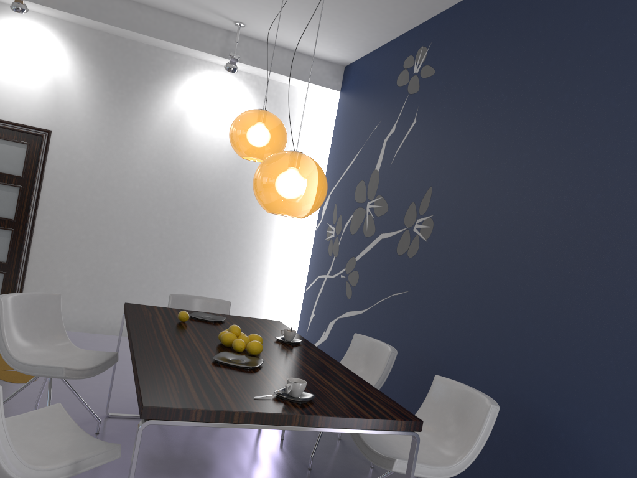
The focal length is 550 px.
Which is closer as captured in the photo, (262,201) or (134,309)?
(262,201)

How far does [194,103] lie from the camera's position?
245 inches

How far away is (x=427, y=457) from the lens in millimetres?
2768

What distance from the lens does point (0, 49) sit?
5511 mm

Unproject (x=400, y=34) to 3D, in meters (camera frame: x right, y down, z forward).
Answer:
(0.78, -1.95, 5.26)

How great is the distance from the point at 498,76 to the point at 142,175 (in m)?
3.94

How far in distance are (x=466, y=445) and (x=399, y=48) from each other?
3800 millimetres

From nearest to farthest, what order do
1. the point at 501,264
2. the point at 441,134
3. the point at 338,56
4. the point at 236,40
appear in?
the point at 501,264
the point at 441,134
the point at 236,40
the point at 338,56

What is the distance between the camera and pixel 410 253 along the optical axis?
4.45m

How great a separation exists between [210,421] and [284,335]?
1.47 metres

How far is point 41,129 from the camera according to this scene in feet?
18.6

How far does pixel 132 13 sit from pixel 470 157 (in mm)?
3861

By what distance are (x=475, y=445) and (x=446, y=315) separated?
4.22ft

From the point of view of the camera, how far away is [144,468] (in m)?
3.11

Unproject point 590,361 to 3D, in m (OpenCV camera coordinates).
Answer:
(1.34, 0.60, 2.71)

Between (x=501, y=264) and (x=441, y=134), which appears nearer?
(x=501, y=264)

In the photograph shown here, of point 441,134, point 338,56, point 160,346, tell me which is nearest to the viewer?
point 160,346

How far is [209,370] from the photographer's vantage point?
96.8 inches

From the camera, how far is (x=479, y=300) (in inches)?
140

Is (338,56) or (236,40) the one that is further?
(338,56)

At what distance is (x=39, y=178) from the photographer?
18.7 ft

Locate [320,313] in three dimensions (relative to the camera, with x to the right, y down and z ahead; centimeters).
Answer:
(2, 80, 595)

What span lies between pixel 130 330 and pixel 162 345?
31 cm
